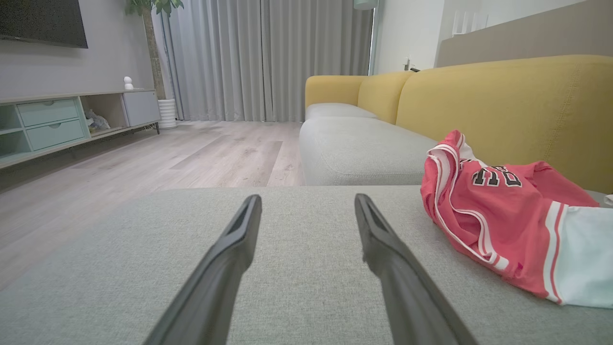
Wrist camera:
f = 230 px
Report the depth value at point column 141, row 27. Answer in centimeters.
Roughly 275.6 cm from the viewpoint.
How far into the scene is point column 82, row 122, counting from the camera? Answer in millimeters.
Roughly 1702 mm from the viewpoint.
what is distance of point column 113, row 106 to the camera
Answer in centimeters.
212.9 cm.
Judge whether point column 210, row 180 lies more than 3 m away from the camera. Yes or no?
no
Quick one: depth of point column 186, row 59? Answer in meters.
Around 3.375 m.
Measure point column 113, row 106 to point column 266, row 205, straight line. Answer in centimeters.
About 257.6 cm, straight-line.
